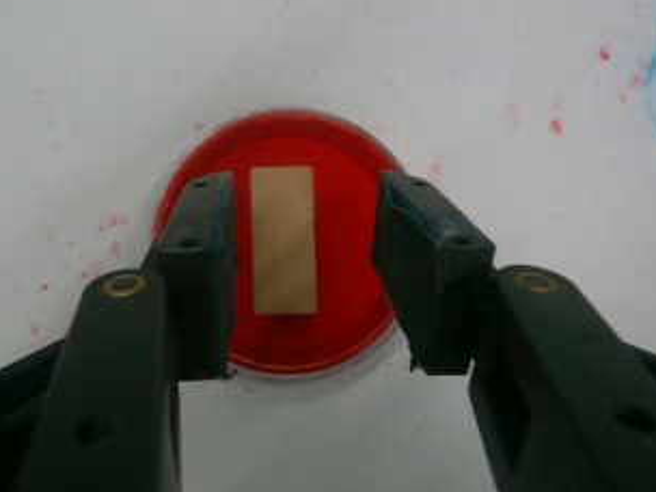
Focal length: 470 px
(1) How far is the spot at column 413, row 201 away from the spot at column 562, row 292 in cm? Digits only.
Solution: 3.0
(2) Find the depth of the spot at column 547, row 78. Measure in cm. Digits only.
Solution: 15.9
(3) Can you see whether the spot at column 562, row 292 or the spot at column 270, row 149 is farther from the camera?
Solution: spot at column 270, row 149
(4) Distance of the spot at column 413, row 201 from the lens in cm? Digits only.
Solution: 9.3
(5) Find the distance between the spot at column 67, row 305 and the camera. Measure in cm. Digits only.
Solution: 14.1
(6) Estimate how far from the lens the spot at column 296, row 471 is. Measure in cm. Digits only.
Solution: 14.0
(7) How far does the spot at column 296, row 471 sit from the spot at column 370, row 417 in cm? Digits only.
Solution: 2.7
